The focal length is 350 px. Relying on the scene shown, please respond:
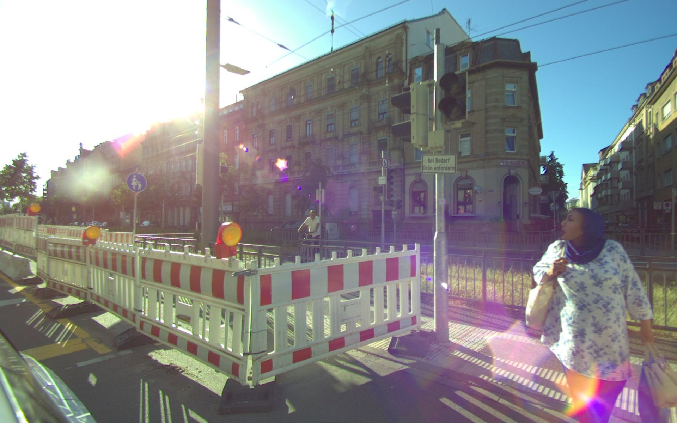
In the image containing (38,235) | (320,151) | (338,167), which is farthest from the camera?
(320,151)

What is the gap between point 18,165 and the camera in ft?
80.1

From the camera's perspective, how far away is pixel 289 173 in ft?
135

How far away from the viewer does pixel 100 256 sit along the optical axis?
5102 mm

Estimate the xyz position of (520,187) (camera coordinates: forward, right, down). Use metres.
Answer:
(26.84, 14.27, -1.72)

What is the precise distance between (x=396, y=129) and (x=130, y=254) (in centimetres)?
838

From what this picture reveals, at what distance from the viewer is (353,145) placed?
36.1 m

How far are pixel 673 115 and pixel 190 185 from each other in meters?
61.4

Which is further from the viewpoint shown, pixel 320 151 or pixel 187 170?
pixel 187 170

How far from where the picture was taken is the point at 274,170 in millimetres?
44193

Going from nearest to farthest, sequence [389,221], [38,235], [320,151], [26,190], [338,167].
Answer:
1. [38,235]
2. [26,190]
3. [389,221]
4. [338,167]
5. [320,151]

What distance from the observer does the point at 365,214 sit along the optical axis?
113 ft

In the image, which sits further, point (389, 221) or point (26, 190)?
point (389, 221)

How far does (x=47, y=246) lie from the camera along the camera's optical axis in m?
6.84

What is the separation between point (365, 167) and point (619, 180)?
175 feet

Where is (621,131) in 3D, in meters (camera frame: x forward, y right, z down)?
(54.43, 44.59, -11.86)

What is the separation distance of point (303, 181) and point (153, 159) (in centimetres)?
4931

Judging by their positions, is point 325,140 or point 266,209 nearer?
point 325,140

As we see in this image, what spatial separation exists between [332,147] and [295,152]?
19.3 ft

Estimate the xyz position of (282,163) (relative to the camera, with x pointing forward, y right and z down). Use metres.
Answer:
(43.23, -6.19, -5.61)

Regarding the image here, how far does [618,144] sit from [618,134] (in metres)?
3.82

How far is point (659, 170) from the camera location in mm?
37299

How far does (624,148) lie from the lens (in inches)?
1960
